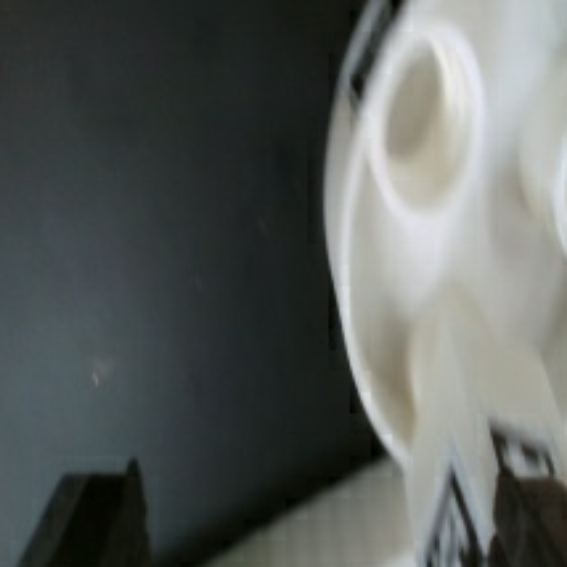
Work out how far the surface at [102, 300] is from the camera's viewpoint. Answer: 15.6 cm
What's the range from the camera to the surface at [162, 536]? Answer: 18.3 cm
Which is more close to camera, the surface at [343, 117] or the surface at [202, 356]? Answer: the surface at [343, 117]
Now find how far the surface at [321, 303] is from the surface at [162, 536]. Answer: 9.1 cm
